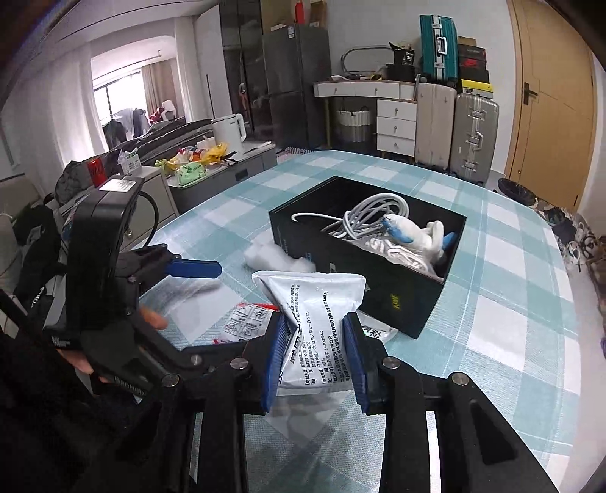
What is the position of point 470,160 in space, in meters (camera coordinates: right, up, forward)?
(1.152, 0.744, 1.294)

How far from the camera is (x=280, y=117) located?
205.2 centimetres

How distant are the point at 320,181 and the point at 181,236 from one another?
288mm

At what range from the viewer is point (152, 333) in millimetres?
119

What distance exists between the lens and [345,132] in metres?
1.811

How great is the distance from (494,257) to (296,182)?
38.5 cm

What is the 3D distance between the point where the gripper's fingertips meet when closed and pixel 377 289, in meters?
0.076

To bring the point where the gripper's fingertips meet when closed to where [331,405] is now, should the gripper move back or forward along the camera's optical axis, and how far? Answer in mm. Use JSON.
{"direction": "forward", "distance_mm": 23}

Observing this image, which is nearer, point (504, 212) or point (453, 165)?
point (504, 212)

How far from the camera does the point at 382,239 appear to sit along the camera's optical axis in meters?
0.187

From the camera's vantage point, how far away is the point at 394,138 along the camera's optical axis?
1.622 m

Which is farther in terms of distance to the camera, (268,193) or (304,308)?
(268,193)

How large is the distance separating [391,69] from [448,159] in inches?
34.28

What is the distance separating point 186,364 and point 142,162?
179.9 cm

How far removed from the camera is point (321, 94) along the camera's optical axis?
1.723 meters

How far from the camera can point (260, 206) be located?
1.273 ft

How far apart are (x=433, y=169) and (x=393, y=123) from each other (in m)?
0.486

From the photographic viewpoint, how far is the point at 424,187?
0.418 m

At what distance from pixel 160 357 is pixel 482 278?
0.327m

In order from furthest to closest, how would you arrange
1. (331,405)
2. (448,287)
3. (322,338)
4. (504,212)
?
(504,212), (448,287), (331,405), (322,338)

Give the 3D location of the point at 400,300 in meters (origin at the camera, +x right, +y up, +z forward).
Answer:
(0.069, -0.031, 0.174)

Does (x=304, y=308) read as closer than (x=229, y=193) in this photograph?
Yes

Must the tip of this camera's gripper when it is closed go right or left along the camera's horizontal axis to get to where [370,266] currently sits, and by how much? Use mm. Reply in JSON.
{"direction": "right", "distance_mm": 43}

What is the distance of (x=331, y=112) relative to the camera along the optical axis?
1.898m

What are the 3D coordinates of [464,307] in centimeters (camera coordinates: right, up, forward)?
(16.0, -4.8, 20.5)

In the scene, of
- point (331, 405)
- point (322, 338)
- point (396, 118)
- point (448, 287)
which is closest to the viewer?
point (322, 338)

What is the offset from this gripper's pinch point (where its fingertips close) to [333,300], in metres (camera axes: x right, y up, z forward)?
(0.011, 0.015, 0.002)
